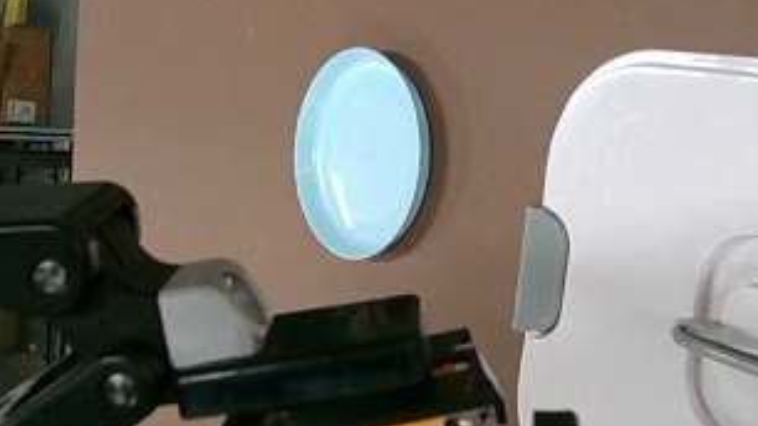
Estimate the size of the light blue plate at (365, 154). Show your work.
Real span ≈ 17.8 cm
Opposite edges: (362, 48), (362, 258)
Apparent span = 258 - 48 = 210 px
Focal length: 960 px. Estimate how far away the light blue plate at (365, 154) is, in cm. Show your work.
Depth = focal length * real span / apparent span = 960 * 17.8 / 210 = 81.4 cm
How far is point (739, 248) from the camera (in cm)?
40.6
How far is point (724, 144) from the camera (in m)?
0.414
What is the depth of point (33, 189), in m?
0.169
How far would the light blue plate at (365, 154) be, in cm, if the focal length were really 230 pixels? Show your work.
Depth = focal length * real span / apparent span = 230 * 17.8 / 210 = 19.5 cm
